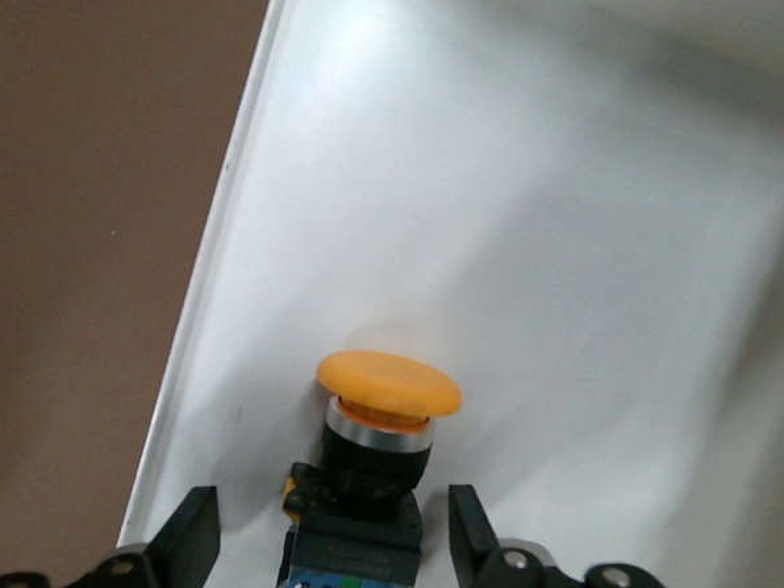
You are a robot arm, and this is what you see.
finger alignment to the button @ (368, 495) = right: 1 cm; up: 2 cm
